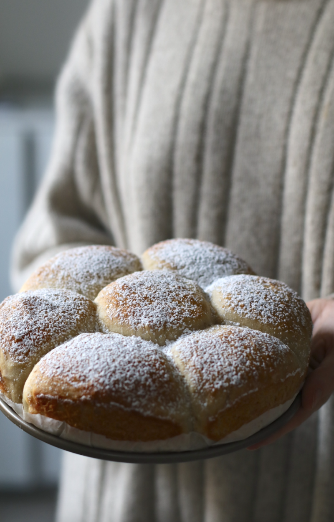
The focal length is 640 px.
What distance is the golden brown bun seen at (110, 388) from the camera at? roughly 41.7 centimeters
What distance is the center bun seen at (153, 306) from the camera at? roughly 47.5 centimeters
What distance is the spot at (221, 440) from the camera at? roughly 42.8 centimeters
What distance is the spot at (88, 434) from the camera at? roughly 41.9 centimeters
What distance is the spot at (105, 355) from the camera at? roughly 43.2 centimeters
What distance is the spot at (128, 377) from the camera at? roughly 42.2 centimeters
